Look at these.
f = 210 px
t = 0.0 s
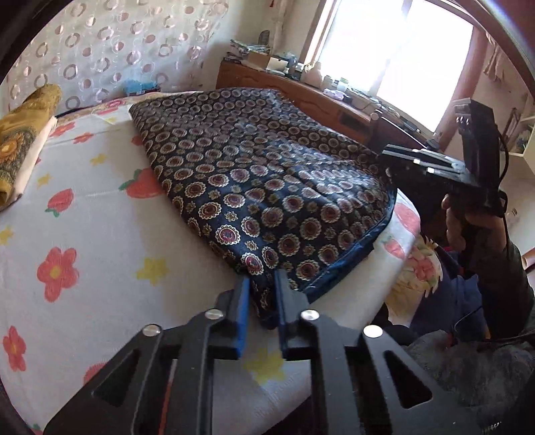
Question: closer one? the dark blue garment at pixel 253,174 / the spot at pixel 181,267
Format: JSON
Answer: {"result": "spot at pixel 181,267"}

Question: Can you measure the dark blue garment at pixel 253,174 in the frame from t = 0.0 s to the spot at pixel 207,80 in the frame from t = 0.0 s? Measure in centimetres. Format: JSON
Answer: {"result_cm": 210}

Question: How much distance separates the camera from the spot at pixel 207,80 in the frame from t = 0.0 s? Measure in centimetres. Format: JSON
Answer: {"result_cm": 164}

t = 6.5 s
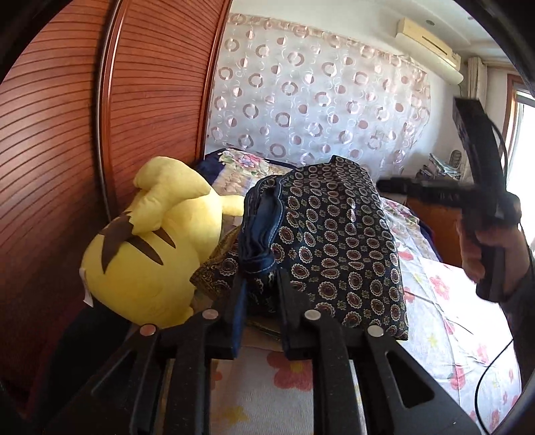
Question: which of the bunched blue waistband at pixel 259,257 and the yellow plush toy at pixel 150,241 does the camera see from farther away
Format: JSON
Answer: {"result": "yellow plush toy"}

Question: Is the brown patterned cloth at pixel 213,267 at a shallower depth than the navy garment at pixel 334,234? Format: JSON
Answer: {"result": true}

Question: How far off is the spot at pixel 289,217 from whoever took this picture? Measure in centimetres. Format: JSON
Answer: {"result_cm": 18}

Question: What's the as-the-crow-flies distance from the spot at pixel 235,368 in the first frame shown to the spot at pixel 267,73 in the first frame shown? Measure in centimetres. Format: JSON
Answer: {"result_cm": 174}

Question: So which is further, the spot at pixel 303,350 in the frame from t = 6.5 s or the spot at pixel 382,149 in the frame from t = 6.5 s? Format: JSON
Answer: {"result": "spot at pixel 382,149 in the frame from t = 6.5 s"}

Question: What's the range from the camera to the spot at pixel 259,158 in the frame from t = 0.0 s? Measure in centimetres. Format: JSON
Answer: {"result_cm": 19}

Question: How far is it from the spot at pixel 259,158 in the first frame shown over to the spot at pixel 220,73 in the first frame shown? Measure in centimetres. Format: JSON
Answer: {"result_cm": 209}

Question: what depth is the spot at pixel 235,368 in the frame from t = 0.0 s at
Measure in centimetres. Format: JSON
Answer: {"result_cm": 9}

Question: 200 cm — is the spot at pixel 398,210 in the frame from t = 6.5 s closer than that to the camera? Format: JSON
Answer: {"result": true}

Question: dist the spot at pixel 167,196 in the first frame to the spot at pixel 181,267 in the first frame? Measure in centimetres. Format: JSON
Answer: {"result_cm": 6}

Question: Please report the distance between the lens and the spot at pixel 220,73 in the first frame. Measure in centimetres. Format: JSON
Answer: {"result_cm": 163}

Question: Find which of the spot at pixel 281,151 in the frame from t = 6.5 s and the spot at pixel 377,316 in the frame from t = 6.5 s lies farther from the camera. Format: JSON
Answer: {"result": "spot at pixel 281,151 in the frame from t = 6.5 s"}

